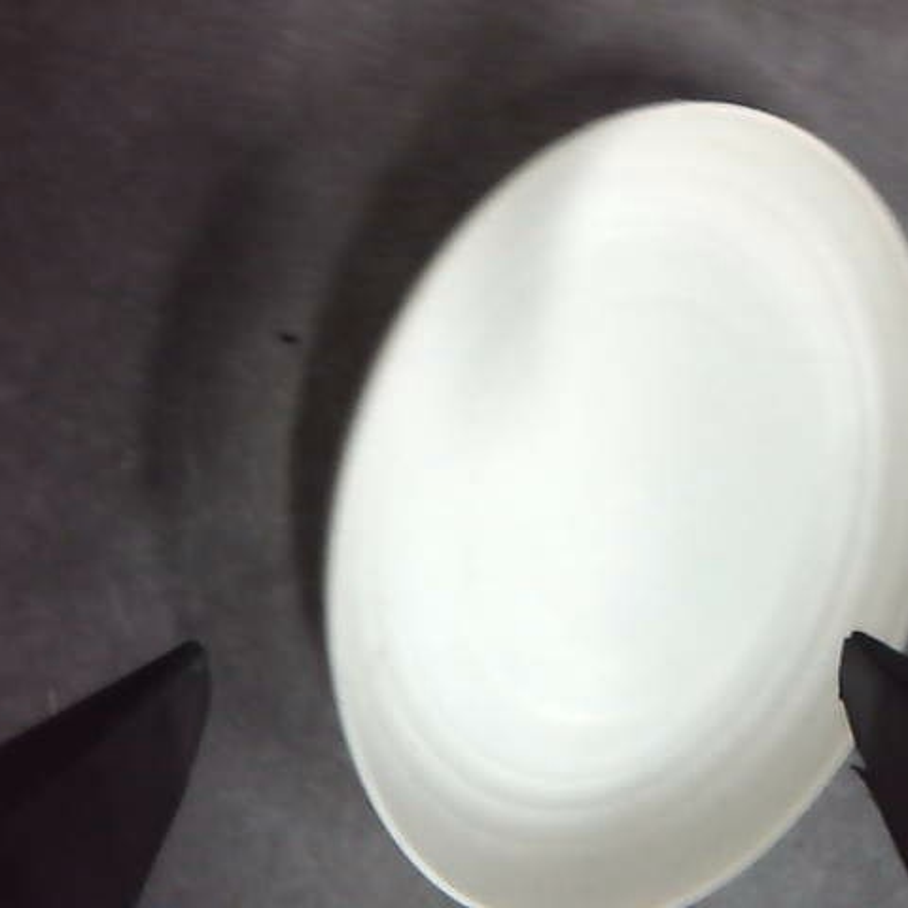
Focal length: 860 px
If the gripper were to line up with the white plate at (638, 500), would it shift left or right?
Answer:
Right
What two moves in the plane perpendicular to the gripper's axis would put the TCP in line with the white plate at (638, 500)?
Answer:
Right: 2.9 centimeters, down: 2.3 centimeters
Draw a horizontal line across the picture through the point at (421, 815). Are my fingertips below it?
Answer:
No
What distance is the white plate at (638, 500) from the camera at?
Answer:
23.4 centimeters
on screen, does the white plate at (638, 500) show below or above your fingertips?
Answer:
Above
